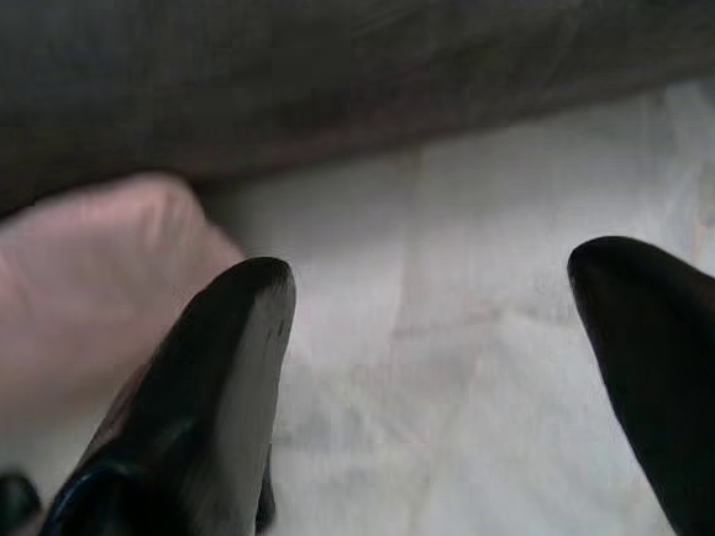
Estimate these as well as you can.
Find the distance between the pink pillow at pixel <67, 301> and pixel <183, 204>.
(A) 9.6 in
(B) 4.8 in
Answer: (B) 4.8 in
Along the viewing direction, how far away is the pink pillow at pixel <67, 301>?
(A) 15.9 in
(B) 22.9 in
Answer: (A) 15.9 in
Checking: how far is pixel <350, 25> from pixel <487, 493>?
(A) 22.4 in
(B) 77.2 in
(C) 41.5 in
Answer: (A) 22.4 in
